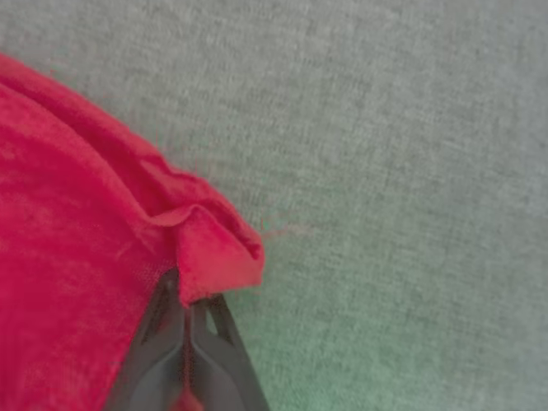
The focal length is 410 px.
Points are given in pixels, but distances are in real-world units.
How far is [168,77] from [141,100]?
0.01 m

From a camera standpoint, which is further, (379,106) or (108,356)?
(379,106)

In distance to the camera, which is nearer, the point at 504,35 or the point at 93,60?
the point at 93,60

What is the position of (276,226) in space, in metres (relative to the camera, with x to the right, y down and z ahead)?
(0.000, 0.006, 0.118)

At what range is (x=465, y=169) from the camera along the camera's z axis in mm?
138

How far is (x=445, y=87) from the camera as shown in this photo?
0.464ft

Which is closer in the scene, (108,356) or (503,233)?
(108,356)

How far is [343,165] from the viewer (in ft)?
0.41

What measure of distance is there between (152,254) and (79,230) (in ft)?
0.07

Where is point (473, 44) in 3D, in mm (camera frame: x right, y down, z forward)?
(63, -52, 147)

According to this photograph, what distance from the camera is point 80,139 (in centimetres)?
9.5

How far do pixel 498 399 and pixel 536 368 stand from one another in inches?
0.64

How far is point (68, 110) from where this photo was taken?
9.7 cm

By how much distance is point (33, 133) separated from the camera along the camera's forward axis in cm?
9.1

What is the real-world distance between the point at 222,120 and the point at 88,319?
0.07 metres

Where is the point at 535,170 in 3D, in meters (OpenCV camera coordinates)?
(0.080, -0.011, 0.147)

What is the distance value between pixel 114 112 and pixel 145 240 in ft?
0.12

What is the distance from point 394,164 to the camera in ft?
0.43

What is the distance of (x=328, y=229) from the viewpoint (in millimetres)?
122

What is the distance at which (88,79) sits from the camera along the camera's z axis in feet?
0.35

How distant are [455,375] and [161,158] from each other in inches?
4.20
